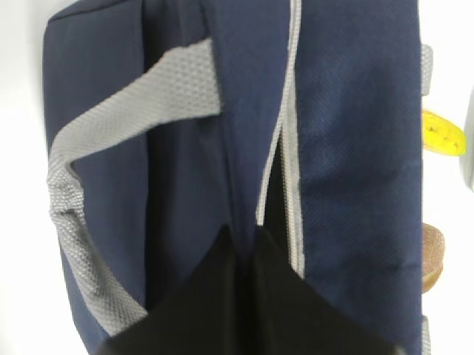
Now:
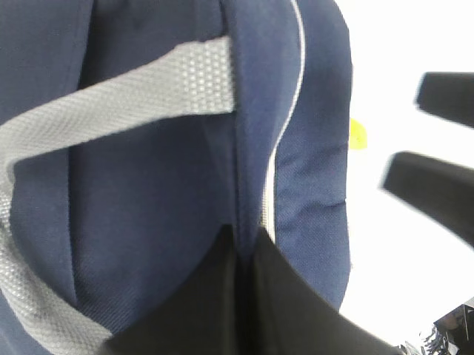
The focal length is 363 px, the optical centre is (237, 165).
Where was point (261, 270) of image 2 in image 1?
on the gripper
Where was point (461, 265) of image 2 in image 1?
out of view
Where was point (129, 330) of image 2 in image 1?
on the gripper
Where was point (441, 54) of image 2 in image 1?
out of view
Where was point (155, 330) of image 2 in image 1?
on the gripper
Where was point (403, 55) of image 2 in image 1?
out of view
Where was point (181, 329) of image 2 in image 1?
on the gripper
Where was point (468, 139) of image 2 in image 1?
out of view
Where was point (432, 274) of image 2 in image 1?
out of view
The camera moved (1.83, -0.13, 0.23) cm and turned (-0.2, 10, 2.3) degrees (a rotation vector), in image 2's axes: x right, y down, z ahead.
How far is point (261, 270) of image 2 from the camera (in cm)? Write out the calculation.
Match in image 1: it moves with the camera, so can't triangulate
Estimated depth ≈ 8.8 cm
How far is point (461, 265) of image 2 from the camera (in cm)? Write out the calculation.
Match in image 1: out of view, so can't triangulate
Estimated depth ≈ 59.6 cm
